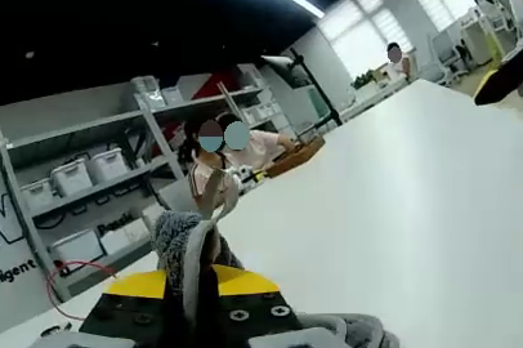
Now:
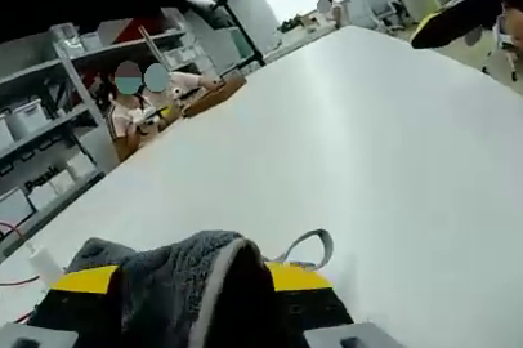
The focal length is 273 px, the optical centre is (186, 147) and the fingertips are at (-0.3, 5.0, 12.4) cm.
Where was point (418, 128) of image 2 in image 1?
[479, 190]
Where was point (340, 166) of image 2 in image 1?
[415, 232]
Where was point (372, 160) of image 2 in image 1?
[442, 224]
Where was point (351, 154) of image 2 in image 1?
[424, 219]
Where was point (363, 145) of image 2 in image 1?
[435, 209]
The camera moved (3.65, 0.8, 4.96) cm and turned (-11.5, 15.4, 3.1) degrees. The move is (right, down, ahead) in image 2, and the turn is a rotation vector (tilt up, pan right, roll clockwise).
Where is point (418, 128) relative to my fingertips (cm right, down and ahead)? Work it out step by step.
Match in image 1: (479, 190)
Lens distortion: too large to triangulate
Depth ≈ 20.3 cm
Right of the camera ≈ 23.5 cm
Down from the camera ≈ -2.0 cm
From the fingertips = (right, down, depth) - fingertips = (23.5, -2.0, 20.3) - (-0.3, 5.0, 12.4) = (23.8, -7.0, 7.9) cm
Would the fingertips close on that exact spot? no
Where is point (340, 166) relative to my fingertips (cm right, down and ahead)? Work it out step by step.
Match in image 1: (415, 232)
Lens distortion: too large to triangulate
Depth ≈ 24.3 cm
Right of the camera ≈ 15.5 cm
Down from the camera ≈ 1.9 cm
From the fingertips = (right, down, depth) - fingertips = (15.5, 1.9, 24.3) - (-0.3, 5.0, 12.4) = (15.8, -3.1, 11.9) cm
Would the fingertips close on that exact spot? no
